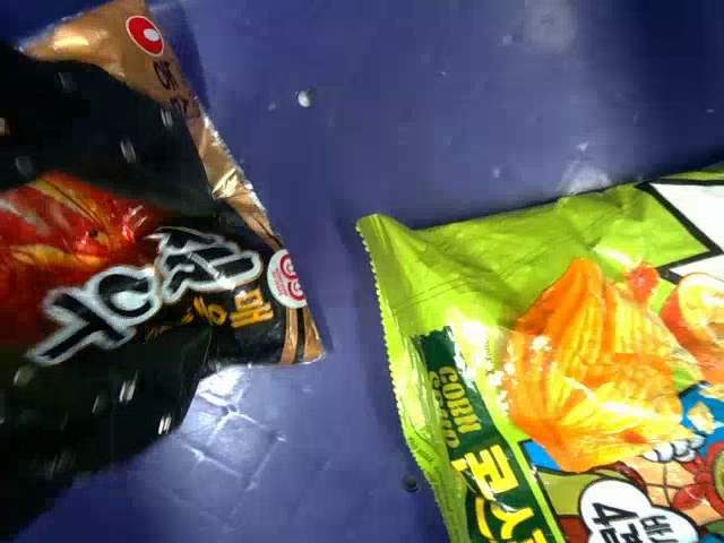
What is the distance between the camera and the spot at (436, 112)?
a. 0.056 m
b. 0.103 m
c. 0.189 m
c.
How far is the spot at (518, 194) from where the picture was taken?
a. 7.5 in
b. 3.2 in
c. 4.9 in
a.
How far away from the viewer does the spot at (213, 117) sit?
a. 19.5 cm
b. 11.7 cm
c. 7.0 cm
a.
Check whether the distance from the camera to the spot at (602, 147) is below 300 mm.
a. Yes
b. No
a.
